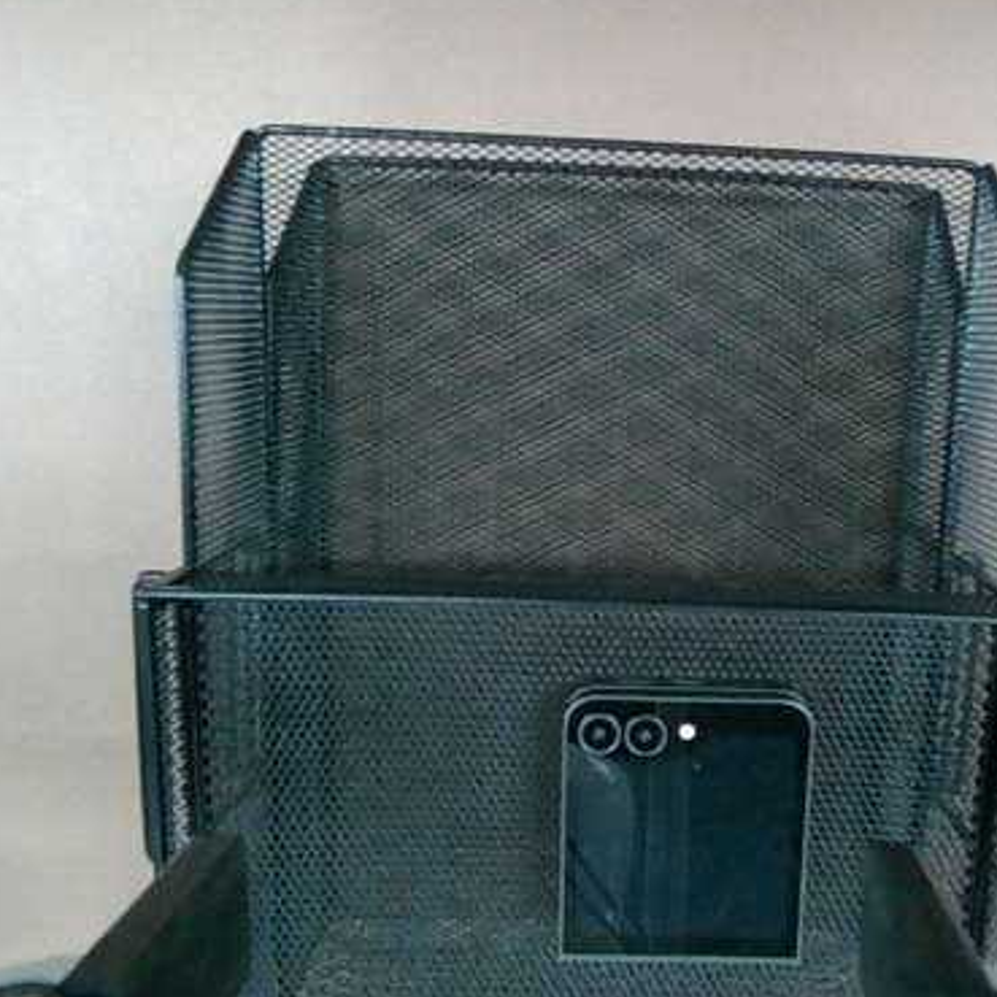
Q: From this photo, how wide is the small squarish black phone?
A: About 7.0 centimeters
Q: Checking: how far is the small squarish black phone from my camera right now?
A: About 30.1 centimeters
